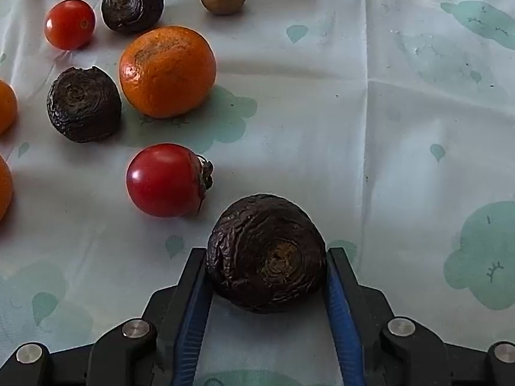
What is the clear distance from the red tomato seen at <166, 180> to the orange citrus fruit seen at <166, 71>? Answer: 0.8 inches
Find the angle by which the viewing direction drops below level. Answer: 66 deg
